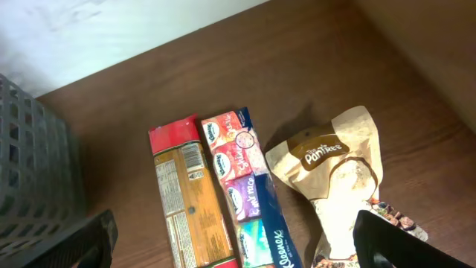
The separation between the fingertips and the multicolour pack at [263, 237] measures 21.2 centimetres.
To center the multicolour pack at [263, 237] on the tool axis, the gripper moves 3.2 centimetres to the right and 16.0 centimetres down.
